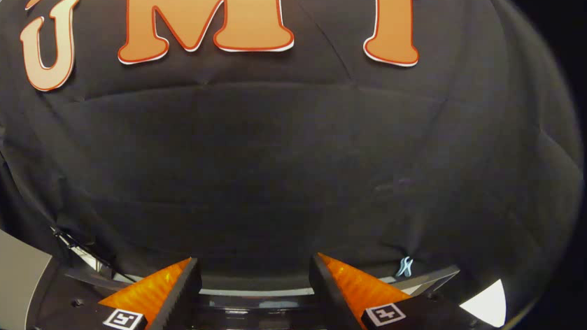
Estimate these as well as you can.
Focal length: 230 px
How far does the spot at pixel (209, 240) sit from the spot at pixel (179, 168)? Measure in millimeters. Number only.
325
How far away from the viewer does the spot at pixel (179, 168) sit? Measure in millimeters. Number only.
516
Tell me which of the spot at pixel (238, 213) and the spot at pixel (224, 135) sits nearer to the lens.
spot at pixel (224, 135)
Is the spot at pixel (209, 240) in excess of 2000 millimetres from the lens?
No
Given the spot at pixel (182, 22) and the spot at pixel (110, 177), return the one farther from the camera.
spot at pixel (110, 177)
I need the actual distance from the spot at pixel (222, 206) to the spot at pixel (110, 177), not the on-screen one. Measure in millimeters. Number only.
356
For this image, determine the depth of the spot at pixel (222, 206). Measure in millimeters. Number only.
606
